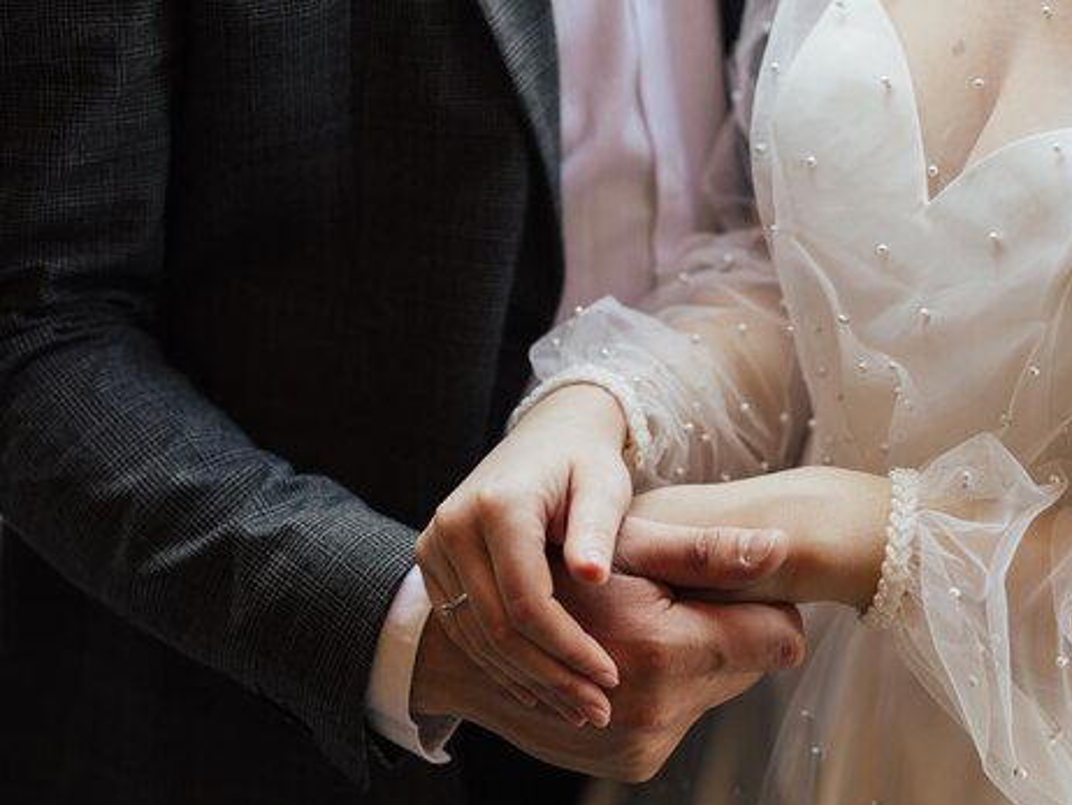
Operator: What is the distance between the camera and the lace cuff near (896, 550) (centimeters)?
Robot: 126.2 centimeters
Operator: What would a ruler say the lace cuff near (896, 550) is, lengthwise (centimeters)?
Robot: 7.4 centimeters
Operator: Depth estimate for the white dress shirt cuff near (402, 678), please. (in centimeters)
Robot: 132.5 centimeters
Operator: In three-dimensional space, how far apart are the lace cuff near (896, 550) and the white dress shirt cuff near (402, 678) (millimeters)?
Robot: 251 millimeters
